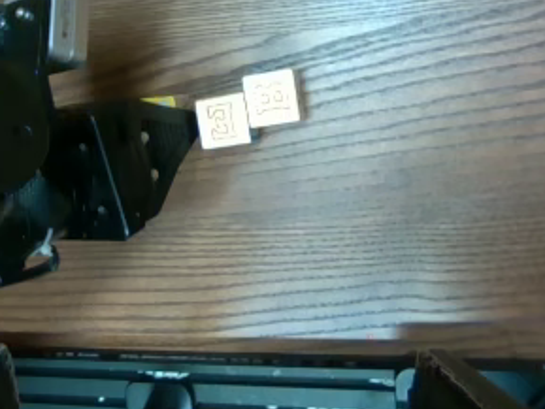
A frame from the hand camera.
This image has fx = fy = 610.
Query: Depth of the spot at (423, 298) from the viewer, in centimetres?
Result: Maybe 38.9 cm.
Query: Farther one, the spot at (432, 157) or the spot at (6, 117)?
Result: The spot at (432, 157) lies farther out.
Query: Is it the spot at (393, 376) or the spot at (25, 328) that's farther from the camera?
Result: The spot at (25, 328) is further.
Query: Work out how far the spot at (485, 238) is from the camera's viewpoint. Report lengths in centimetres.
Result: Looks like 37.5 cm.
